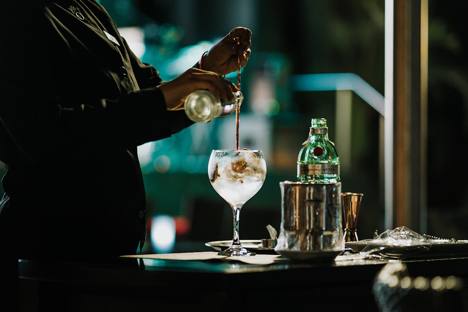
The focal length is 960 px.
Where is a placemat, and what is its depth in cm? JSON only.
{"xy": [208, 257], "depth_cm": 193.6}
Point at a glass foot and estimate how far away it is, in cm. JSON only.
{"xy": [236, 252], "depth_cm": 198.1}
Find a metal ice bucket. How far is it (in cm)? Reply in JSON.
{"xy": [310, 217], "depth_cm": 179.0}
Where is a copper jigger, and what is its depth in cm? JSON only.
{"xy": [350, 215], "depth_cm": 217.3}
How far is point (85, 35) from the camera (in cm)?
209.1
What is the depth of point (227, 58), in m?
2.306
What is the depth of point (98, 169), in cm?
203.0
